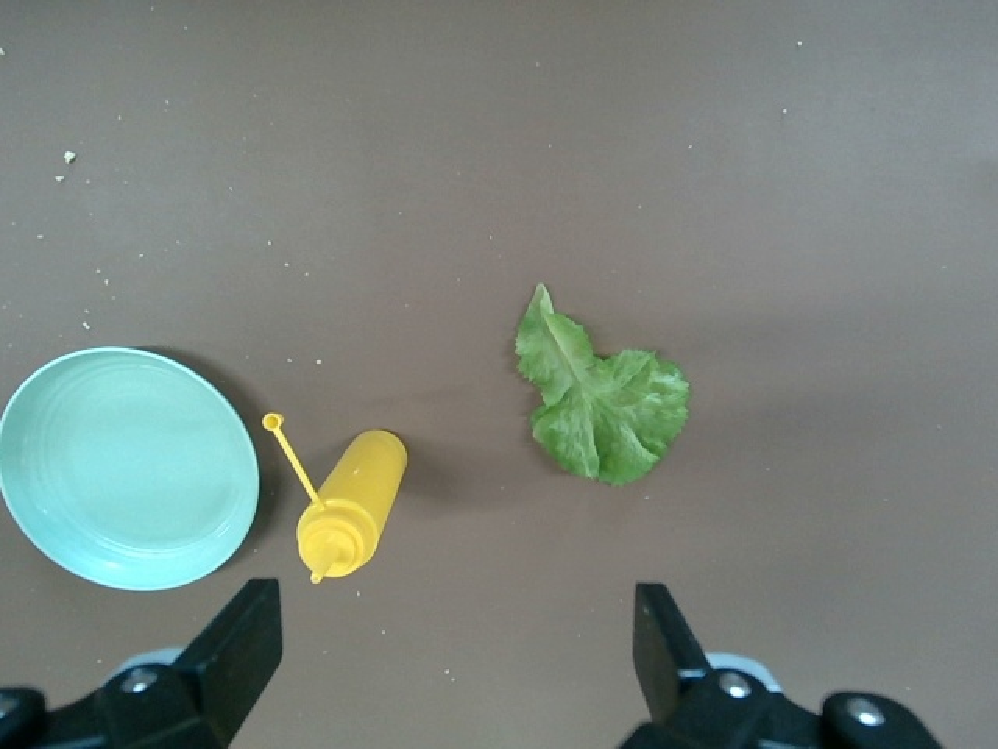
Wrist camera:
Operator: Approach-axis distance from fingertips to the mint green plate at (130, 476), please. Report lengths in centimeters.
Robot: about 31.5cm
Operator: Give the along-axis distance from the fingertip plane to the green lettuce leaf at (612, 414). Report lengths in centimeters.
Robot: about 31.0cm
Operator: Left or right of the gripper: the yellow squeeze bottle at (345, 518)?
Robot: left
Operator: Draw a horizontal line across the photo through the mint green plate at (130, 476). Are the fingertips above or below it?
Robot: below
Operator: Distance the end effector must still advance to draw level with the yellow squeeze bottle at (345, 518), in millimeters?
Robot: about 174mm
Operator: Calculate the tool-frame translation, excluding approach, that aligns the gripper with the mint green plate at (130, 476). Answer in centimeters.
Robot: left 28.6cm, down 5.7cm
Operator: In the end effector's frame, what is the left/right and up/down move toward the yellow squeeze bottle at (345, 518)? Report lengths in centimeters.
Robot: left 7.7cm, down 4.1cm
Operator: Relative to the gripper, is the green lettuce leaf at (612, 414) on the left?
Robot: no
